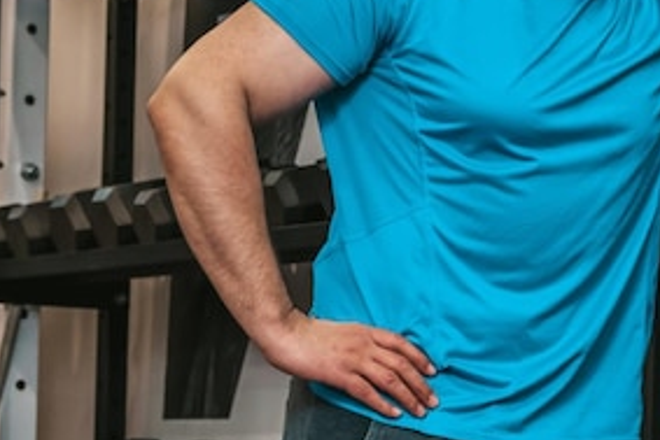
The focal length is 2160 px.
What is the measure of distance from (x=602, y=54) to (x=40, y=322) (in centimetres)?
252

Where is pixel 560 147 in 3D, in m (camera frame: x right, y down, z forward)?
(0.22, -0.07, 2.07)

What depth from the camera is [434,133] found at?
2055 mm

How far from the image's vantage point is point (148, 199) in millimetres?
3354

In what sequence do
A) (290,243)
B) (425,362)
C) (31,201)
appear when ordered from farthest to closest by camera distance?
(31,201), (290,243), (425,362)

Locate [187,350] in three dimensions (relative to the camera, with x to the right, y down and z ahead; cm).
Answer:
(-27, 24, 408)

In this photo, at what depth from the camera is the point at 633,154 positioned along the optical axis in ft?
6.93

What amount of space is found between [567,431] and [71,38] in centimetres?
263

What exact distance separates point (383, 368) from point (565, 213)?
0.24m

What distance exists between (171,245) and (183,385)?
842 millimetres

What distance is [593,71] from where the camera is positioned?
2092mm

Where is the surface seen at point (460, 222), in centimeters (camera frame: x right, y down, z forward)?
(12, 0, 204)

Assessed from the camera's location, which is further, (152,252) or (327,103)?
(152,252)

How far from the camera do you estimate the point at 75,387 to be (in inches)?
173

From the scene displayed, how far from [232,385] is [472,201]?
200 cm

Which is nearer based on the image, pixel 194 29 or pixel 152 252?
pixel 152 252

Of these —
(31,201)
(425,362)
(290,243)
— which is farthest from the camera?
(31,201)

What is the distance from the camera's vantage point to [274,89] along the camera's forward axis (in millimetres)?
2067

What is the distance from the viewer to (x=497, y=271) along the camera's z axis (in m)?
2.05

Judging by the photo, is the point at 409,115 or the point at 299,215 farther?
the point at 299,215

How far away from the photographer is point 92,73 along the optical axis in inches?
174

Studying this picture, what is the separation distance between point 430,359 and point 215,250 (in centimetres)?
24

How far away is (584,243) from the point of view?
2.07 meters
